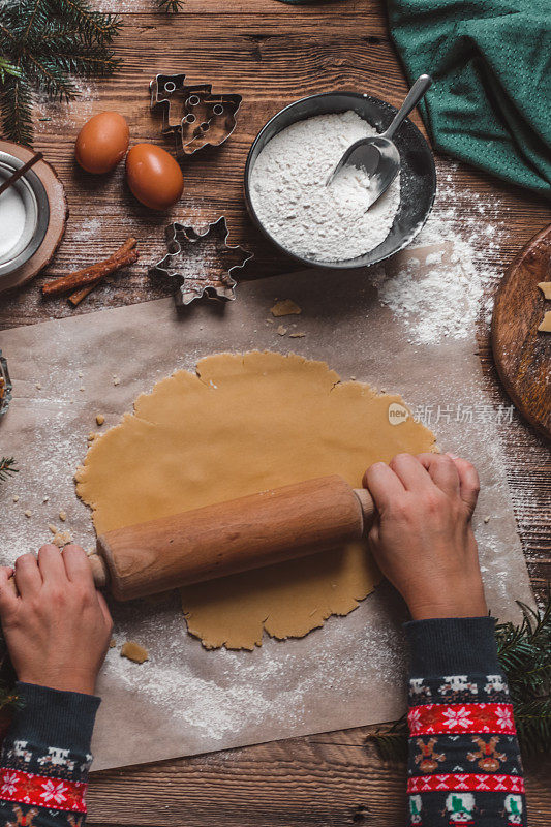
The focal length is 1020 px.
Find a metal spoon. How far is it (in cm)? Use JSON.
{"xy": [381, 147], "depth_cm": 86.2}
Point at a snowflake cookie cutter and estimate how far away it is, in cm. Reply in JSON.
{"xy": [200, 263], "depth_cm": 88.4}
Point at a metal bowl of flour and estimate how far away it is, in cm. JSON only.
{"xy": [408, 171], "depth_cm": 88.0}
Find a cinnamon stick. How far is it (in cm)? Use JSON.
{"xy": [94, 271], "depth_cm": 86.5}
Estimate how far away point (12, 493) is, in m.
0.860
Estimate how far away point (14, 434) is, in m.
0.863
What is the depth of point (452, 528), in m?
0.860
